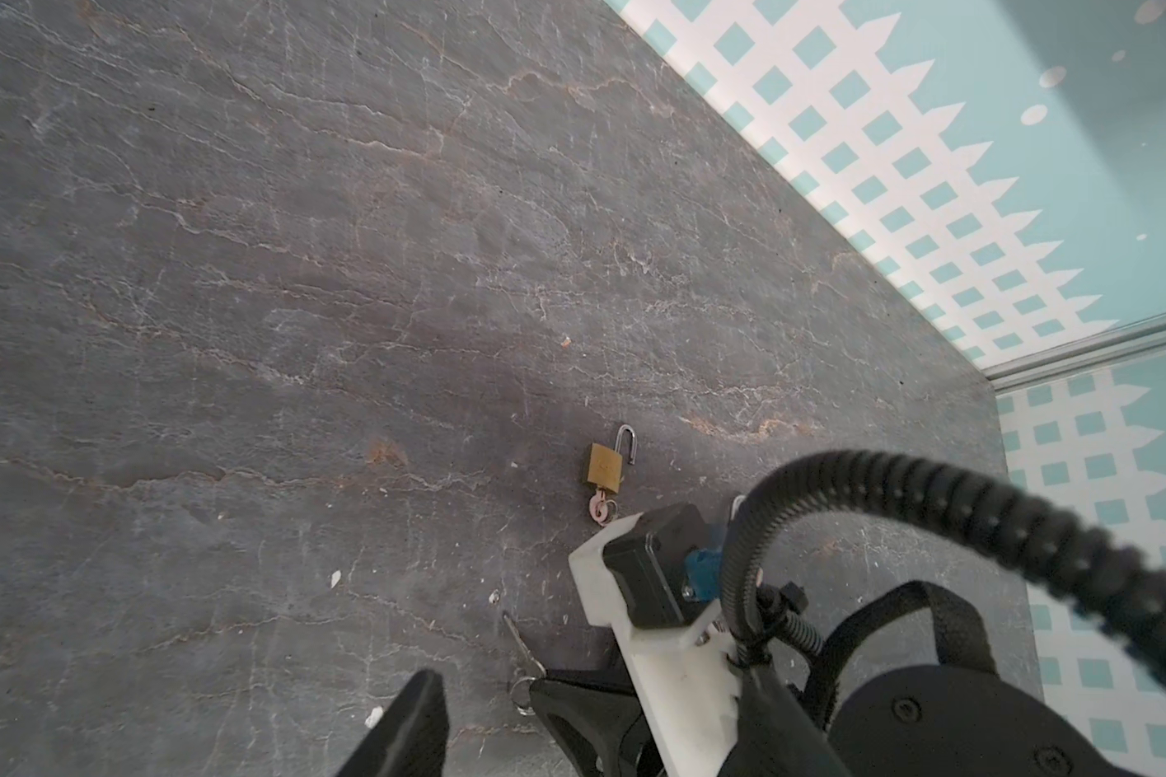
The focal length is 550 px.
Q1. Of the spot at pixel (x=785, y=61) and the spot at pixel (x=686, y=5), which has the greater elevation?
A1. the spot at pixel (x=785, y=61)

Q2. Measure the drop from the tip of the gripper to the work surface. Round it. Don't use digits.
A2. twenty centimetres

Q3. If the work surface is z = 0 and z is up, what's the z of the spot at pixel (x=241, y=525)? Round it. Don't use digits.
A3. zero centimetres

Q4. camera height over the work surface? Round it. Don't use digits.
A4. twenty-eight centimetres

